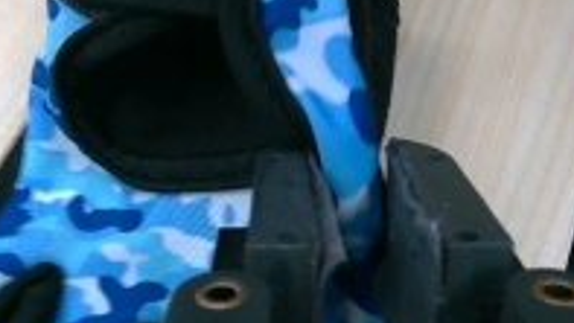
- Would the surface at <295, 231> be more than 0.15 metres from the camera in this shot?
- no
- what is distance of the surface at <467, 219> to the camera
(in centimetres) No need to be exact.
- roughly 8 centimetres
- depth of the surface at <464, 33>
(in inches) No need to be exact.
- roughly 7 inches
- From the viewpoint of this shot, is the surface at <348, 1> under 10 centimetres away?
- yes
